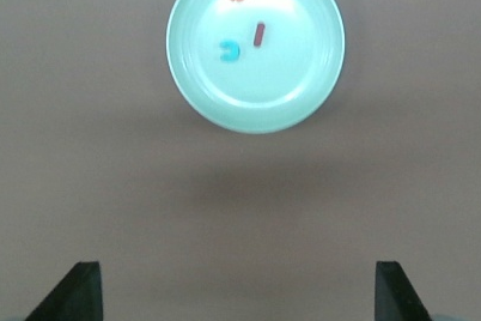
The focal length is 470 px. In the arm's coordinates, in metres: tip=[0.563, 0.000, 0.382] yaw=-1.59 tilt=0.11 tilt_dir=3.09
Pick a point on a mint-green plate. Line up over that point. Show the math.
Mint-green plate: at (250, 88)
Where the gripper would land: (261, 85)
Error right in the image: about -0.013 m
Error up in the image: about -0.003 m
Image right, in the arm's axes = (cos(yaw), sin(yaw)) = (cos(-1.59), sin(-1.59)) = (-0.019, -1.000)
Image up, in the arm's axes = (-sin(yaw), cos(yaw)) = (1.000, -0.019)
Move = error right * image right + error up * image up = -0.013 * (-0.019, -1.000) + (-0.003) * (1.000, -0.019) = (-0.003, 0.013) m
Goal = tip + move = (0.563, 0.000) + (-0.003, 0.013) = (0.560, 0.013) m
Length of the move = sqrt((-0.003)^2 + 0.013^2) = 0.013 m
Lined up before moving (within 0.02 m)? 0.013 < 0.02, so yes
